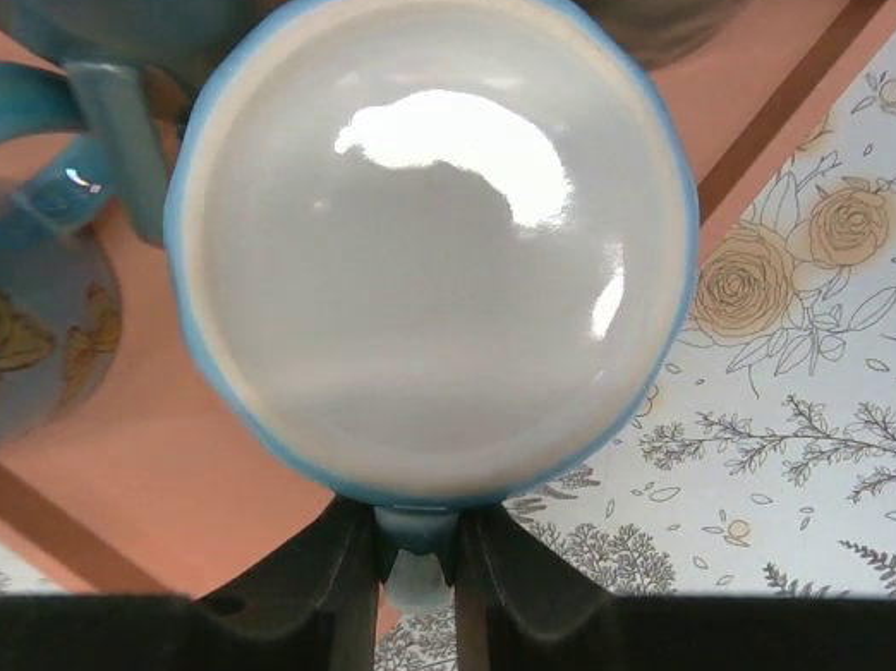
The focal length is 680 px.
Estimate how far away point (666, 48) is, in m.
0.18
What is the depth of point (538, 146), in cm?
8.8
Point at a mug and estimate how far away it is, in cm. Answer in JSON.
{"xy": [433, 206], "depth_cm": 8.9}
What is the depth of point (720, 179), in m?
0.20
